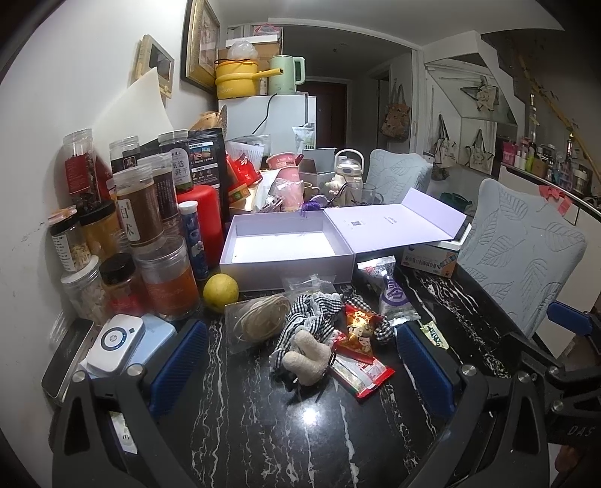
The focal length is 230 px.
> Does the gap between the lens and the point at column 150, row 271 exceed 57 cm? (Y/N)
N
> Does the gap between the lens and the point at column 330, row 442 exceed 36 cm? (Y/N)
N
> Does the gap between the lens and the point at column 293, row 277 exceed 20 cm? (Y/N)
Y
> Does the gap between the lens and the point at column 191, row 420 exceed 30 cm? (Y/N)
N
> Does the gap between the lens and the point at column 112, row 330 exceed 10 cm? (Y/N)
Y
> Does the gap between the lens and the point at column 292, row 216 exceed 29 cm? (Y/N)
Y
